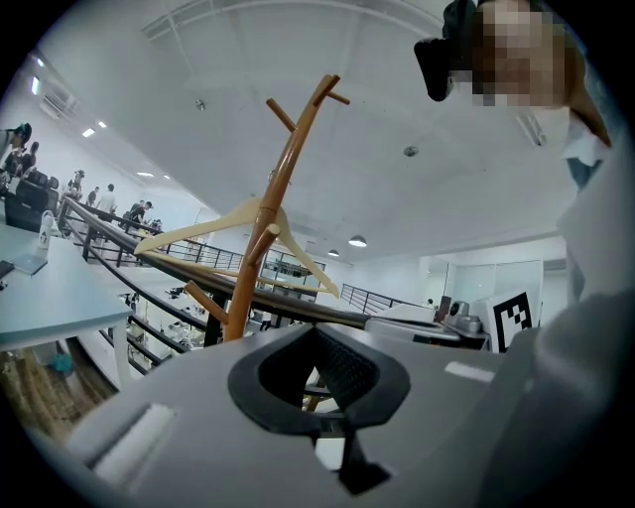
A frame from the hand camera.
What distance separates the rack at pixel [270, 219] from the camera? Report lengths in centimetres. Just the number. 24.2
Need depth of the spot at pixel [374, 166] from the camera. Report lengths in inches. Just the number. 100.8
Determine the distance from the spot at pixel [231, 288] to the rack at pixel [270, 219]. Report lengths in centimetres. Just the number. 42.2
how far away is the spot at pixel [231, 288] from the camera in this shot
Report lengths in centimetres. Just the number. 52.6
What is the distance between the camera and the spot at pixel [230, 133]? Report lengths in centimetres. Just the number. 233.3
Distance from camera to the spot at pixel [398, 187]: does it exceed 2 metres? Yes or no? Yes.
